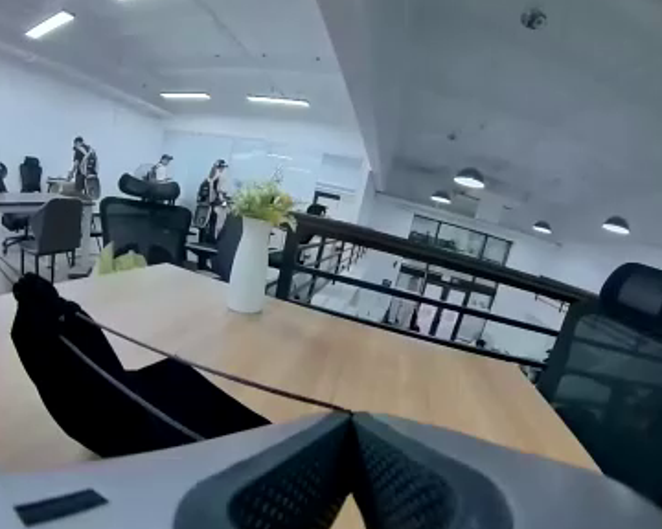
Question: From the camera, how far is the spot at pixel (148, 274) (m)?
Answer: 0.77 m

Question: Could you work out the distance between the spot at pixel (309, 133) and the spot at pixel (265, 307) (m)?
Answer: 5.28 m

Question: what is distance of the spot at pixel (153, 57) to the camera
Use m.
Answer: 4.02 m

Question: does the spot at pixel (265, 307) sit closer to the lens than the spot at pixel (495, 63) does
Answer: yes

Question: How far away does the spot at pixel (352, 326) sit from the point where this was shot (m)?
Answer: 0.76 m

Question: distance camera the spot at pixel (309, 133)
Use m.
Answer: 5.26 m

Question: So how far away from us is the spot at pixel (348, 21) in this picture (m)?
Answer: 1.31 m

